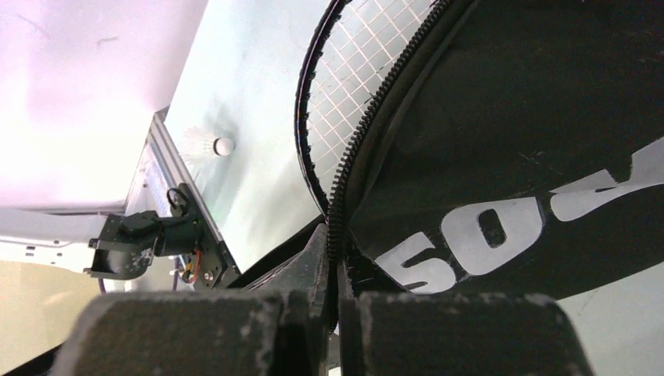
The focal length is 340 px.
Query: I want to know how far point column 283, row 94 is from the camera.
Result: about 43.6 centimetres
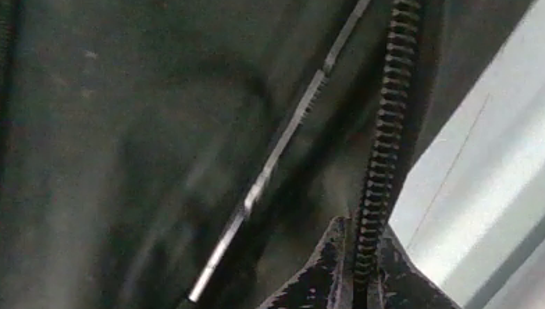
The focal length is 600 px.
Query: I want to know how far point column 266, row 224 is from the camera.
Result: about 27.5 centimetres
